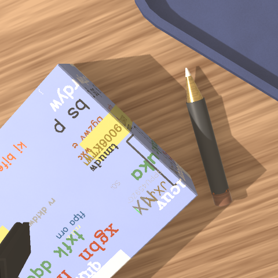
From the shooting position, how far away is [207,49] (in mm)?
227

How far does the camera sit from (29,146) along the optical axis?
0.699ft

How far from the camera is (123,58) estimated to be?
0.242 metres

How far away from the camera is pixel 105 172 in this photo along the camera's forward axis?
21.5 cm

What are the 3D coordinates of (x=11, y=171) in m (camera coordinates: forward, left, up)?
(0.216, 0.077, -0.020)

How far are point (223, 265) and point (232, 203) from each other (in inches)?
1.96

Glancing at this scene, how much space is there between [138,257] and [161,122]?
0.344ft

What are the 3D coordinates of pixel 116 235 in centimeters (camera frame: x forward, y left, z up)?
(22.3, 1.4, -6.0)

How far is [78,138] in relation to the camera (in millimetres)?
211

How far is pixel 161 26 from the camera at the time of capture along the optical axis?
225 millimetres

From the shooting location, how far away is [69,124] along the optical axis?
210 mm

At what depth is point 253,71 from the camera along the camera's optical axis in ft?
0.785

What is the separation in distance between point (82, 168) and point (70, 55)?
80 mm

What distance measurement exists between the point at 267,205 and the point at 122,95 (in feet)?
0.432

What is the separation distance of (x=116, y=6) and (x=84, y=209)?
0.434 ft

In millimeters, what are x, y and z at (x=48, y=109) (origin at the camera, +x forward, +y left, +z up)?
(208, 52, 17)

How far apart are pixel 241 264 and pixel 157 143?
113 millimetres

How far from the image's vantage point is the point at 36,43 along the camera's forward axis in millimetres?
242
